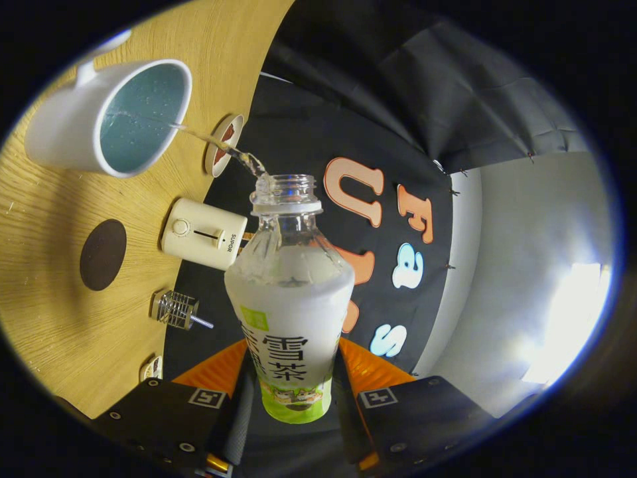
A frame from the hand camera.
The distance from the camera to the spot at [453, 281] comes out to 139.4 centimetres.
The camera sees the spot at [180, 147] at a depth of 27.7 centimetres.
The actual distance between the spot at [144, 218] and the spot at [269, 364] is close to 30.6 centimetres.
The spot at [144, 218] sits 25.1 centimetres from the camera.
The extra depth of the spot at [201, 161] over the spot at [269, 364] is 32.3 centimetres.
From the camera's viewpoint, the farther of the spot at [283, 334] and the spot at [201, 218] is the spot at [201, 218].
